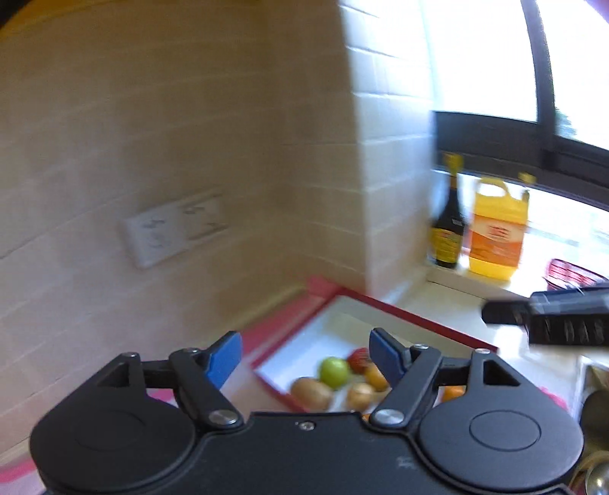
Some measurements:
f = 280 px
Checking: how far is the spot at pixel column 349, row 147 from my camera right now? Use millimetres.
Approx. 410 mm.

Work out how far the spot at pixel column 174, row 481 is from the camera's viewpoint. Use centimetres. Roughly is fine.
Approx. 4 cm.

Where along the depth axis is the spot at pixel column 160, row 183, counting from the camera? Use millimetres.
Approx. 393 mm.

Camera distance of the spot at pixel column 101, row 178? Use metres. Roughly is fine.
Approx. 0.33 m.

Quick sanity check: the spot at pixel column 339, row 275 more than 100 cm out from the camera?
No.

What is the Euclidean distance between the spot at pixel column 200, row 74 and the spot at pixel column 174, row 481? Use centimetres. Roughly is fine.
Approx. 51 cm.

